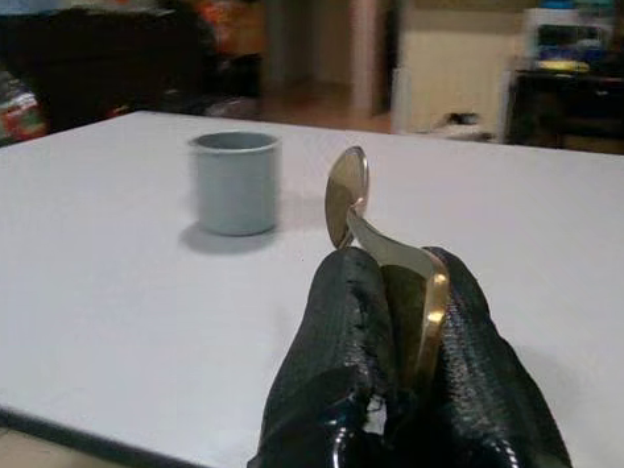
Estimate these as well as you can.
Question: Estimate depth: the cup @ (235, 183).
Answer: 43.7 cm.

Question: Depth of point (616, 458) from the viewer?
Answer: 23.3 cm.

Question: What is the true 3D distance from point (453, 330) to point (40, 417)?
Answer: 25.9 cm.

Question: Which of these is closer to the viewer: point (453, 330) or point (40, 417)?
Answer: Point (453, 330).

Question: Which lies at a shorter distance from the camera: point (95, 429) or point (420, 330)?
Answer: Point (420, 330).

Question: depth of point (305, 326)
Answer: 7.0 cm.

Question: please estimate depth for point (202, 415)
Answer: 26.6 cm.

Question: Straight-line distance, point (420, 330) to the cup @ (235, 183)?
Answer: 38.1 cm.

